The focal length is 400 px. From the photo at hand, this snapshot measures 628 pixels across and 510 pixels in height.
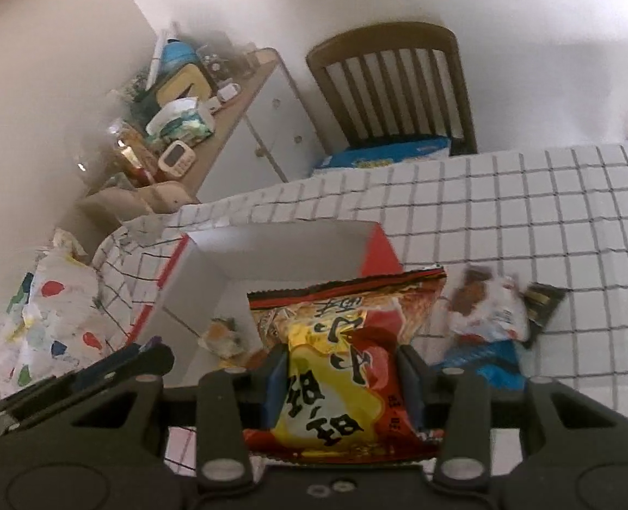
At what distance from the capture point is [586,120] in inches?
38.54

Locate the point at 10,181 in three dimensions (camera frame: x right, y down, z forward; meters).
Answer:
(-0.675, -0.161, 0.702)

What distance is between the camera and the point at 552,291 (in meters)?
0.320

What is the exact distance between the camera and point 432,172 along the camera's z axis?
0.532 meters

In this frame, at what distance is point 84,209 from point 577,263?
3.160 ft

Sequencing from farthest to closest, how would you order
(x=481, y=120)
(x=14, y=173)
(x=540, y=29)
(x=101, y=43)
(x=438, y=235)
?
(x=481, y=120) > (x=101, y=43) > (x=540, y=29) > (x=14, y=173) > (x=438, y=235)

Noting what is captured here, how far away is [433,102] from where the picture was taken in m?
1.019

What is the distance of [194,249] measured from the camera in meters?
0.520

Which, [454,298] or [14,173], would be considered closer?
[454,298]

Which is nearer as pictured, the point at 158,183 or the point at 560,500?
the point at 560,500

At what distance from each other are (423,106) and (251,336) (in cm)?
84.7

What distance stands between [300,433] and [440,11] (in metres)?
1.076

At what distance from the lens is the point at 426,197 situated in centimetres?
50.9

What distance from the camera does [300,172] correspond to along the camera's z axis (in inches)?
44.88

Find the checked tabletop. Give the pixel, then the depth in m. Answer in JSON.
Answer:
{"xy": [625, 269], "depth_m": 0.325}

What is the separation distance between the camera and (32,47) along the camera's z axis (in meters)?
0.717

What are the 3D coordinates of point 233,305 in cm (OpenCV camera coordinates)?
(-10.9, 6.7, 53.9)

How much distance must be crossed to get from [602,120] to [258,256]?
112.1cm
